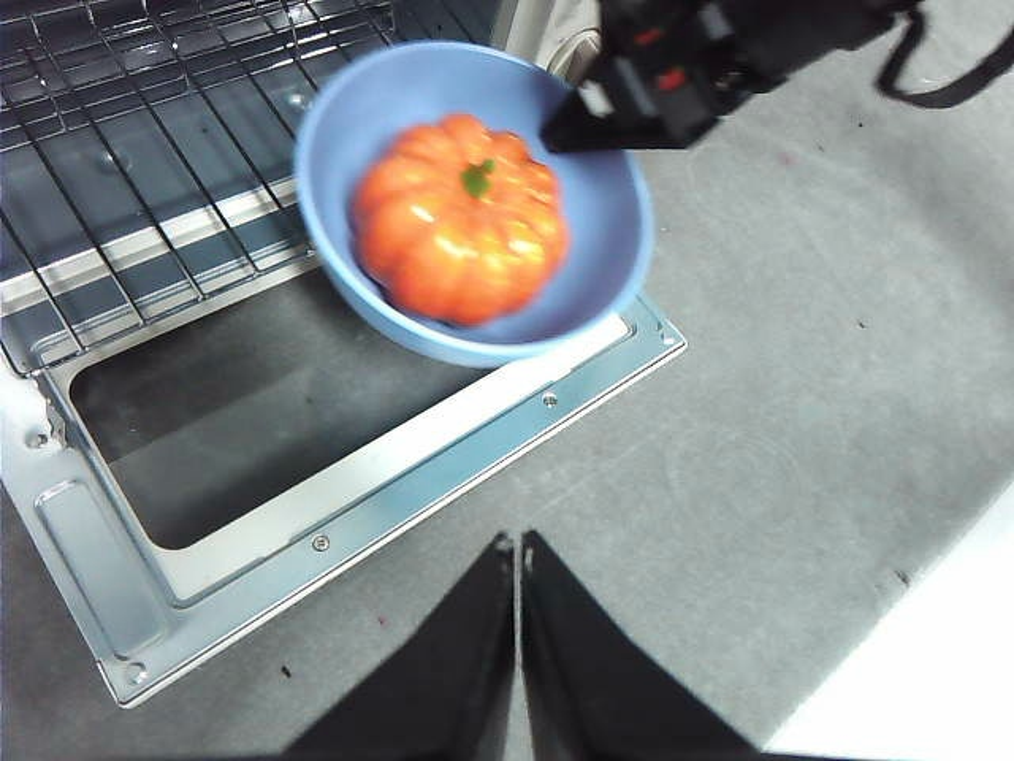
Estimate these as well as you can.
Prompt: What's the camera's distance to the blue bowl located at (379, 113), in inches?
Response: Around 12.1 inches

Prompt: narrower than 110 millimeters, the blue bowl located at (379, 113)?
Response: Nope

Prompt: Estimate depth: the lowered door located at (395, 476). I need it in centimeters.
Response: Around 30.9 centimeters

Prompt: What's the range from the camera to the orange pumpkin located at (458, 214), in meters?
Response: Around 0.285 meters

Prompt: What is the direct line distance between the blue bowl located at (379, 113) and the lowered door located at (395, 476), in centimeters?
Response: Around 15.5 centimeters

